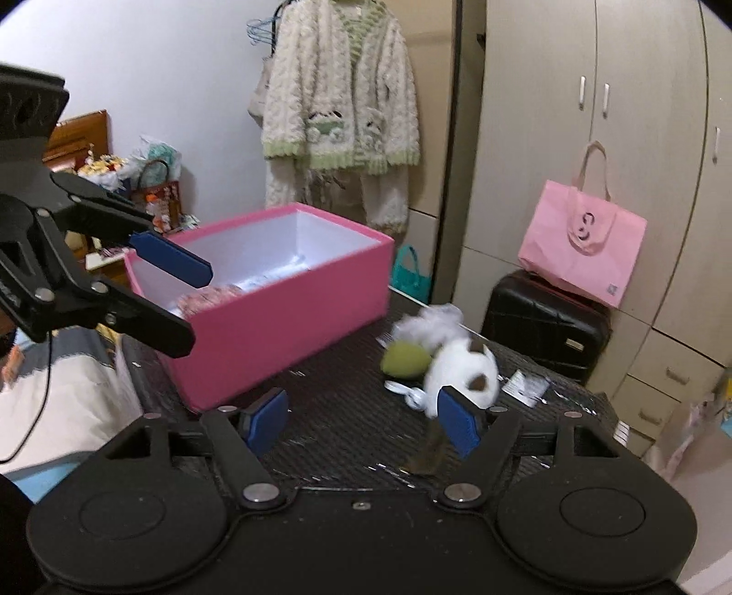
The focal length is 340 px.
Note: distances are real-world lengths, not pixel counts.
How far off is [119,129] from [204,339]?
135.3 cm

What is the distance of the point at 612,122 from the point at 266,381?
1.020 meters

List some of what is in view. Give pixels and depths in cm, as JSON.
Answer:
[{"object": "box", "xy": [284, 311], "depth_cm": 33.3}, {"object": "plush", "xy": [462, 366], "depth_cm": 29.5}, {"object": "fluffy coat", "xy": [343, 109], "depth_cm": 92.1}]

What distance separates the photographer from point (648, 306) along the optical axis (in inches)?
29.29

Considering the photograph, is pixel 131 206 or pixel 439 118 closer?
pixel 131 206

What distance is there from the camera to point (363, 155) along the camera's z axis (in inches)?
41.08

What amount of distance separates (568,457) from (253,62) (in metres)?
1.718

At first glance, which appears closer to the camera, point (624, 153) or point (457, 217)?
point (624, 153)

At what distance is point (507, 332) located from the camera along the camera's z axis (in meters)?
0.886

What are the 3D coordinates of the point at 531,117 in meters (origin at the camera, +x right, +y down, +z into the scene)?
(0.494, -0.585, 0.778)

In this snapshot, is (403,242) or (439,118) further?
(403,242)

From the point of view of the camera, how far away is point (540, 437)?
0.082 metres

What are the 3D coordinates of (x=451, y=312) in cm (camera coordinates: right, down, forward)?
(10.7, -0.8, 39.5)

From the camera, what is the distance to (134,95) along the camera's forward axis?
36.80 inches

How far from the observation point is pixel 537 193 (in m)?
0.870

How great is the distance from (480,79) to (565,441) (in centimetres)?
140.7

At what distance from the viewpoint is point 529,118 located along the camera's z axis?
78.4 cm

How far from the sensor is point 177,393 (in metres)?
0.326
